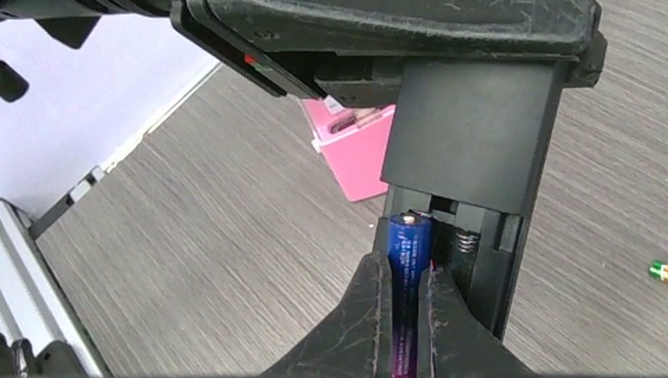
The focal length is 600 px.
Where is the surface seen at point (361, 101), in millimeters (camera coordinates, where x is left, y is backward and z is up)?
(-9, -174, 25)

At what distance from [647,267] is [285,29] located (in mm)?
303

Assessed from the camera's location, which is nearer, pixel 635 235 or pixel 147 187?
pixel 635 235

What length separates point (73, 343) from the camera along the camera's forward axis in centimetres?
51.4

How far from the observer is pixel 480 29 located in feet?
0.398

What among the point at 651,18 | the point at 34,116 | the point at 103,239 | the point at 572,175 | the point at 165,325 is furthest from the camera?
the point at 34,116

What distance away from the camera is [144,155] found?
1.976 feet

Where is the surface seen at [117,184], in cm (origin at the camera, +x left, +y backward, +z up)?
(19.8, -59.7, 0.3)

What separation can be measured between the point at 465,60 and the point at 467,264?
0.149ft

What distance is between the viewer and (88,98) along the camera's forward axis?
0.659 metres

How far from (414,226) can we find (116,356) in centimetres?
42.7

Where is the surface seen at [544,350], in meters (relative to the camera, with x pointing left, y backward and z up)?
(-0.127, -0.347, -0.098)

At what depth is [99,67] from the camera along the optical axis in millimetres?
648

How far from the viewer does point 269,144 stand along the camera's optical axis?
536 mm

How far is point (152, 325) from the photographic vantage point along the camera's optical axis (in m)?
0.491

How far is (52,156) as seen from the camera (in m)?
0.671

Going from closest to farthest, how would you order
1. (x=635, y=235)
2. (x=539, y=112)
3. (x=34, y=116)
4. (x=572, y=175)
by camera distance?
(x=539, y=112) → (x=635, y=235) → (x=572, y=175) → (x=34, y=116)

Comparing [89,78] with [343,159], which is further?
[89,78]

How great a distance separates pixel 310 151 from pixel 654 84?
0.896 feet

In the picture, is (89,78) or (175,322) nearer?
(175,322)

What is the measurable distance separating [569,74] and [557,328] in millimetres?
261

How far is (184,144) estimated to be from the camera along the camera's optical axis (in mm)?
585

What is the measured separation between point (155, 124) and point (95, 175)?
0.264ft
